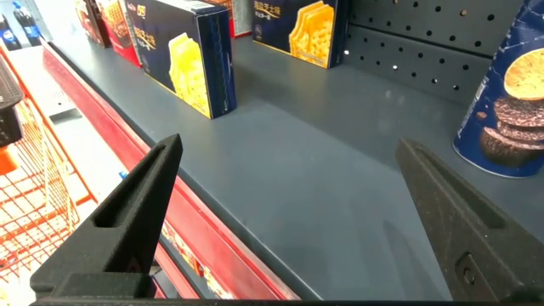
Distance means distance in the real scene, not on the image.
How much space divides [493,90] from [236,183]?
21.3cm

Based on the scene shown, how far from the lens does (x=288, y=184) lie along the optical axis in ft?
0.749

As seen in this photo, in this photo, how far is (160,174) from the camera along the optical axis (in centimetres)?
9.9

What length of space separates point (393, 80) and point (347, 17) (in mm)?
101

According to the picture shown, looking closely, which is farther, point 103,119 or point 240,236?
point 103,119

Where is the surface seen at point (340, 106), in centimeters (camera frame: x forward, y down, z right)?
(31.3, -5.2, 7.7)

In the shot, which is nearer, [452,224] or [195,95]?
[452,224]

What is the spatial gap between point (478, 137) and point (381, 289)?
0.528ft

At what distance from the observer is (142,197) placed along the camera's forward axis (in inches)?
3.34

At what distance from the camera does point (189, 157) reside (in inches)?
9.75

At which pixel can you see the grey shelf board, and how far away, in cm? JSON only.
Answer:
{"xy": [322, 188], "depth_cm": 22.7}

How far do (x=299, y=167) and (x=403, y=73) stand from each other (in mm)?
211

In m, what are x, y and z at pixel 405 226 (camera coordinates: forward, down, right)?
(0.204, 0.053, 0.097)

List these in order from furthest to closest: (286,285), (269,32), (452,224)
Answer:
(269,32)
(286,285)
(452,224)

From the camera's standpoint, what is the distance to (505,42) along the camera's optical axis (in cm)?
20.2

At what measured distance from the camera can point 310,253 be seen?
0.184 meters

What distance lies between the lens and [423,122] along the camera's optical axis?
0.294 m

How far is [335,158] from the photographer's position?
0.251 m

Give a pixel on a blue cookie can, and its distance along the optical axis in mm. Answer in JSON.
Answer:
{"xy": [506, 110], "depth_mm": 214}
